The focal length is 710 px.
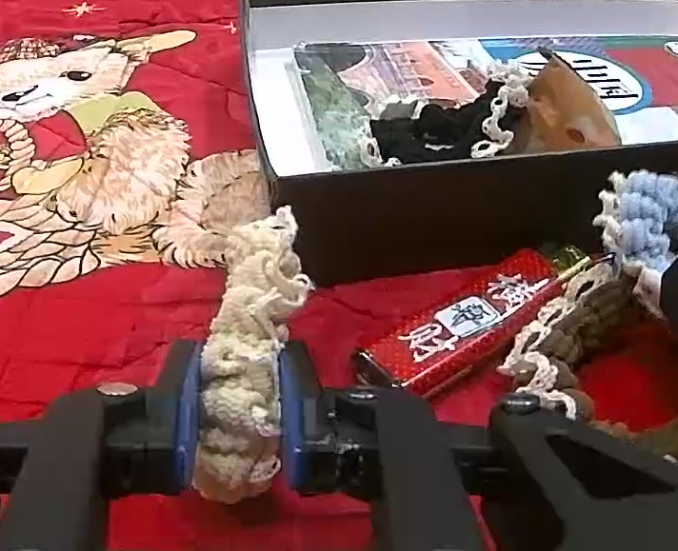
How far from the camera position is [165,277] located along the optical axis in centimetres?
23.0

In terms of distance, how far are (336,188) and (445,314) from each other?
0.05m

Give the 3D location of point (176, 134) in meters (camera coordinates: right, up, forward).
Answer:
(-0.073, 0.063, 0.311)

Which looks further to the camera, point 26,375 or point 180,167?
point 180,167

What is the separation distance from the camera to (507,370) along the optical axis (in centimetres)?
19.5

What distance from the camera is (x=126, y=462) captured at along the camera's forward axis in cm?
9.4

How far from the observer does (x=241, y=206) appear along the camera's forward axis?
265mm

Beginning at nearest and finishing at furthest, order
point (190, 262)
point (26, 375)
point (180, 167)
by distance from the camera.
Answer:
point (26, 375)
point (190, 262)
point (180, 167)

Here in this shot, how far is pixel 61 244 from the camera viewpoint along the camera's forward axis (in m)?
0.24

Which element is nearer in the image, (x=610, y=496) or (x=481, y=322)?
(x=610, y=496)

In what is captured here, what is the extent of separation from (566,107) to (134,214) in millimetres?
169

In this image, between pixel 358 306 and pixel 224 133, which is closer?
pixel 358 306

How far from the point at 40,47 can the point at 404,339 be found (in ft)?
1.14

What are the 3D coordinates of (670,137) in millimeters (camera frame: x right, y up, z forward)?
(156, 59, 302)

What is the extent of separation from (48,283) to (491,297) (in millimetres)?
143

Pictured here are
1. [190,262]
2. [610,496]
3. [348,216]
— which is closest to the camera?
[610,496]

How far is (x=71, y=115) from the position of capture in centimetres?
33.2

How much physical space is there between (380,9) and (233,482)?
0.32m

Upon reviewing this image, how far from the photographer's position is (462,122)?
269 mm

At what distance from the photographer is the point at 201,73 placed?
0.38 meters

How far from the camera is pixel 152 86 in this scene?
360 mm

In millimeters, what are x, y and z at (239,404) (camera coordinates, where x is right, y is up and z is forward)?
(-18, -25, 133)

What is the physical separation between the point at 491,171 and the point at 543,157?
0.68 inches
